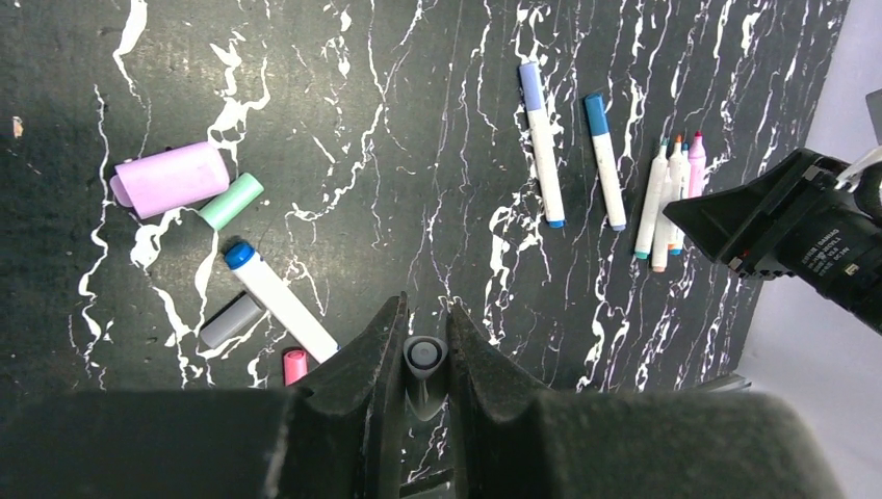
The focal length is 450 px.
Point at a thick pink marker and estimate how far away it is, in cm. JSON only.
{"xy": [696, 150], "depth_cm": 43.0}
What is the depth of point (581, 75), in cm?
33.3
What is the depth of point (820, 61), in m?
0.56
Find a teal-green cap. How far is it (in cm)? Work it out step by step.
Location: (218, 212)
Edge pixels: (207, 223), (255, 179)
Size in the image = √((255 − 207)² + (223 − 179)²) = 65 px
True size ≈ 3.1 cm
Depth = focal length × true size / size in the image = 450 × 3.1 / 65 = 21.5 cm
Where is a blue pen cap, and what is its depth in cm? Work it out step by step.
Location: (595, 108)
Edge pixels: (592, 94), (601, 134)
Size in the image = √((601 − 592)² + (134 − 94)²) = 41 px
True size ≈ 3.1 cm
Depth = focal length × true size / size in the image = 450 × 3.1 / 41 = 34.0 cm
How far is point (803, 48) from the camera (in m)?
0.52
